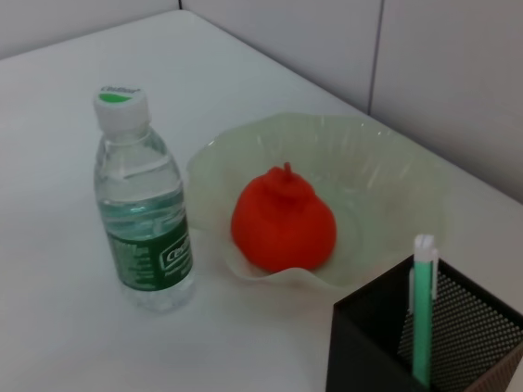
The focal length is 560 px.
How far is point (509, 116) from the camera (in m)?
0.500
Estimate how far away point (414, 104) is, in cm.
58.7
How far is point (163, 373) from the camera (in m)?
0.391
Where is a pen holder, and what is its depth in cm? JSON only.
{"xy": [373, 389], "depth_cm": 29.5}
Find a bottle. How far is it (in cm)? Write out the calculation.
Location: (138, 185)
Endpoints: (97, 204), (183, 192)
Size in the image = √((183 - 97)² + (204 - 192)²) = 87 px
Physical size ≈ 5.8 cm
Distance = focal length × physical size / size in the image = 560 × 5.8 / 87 = 37.3 cm
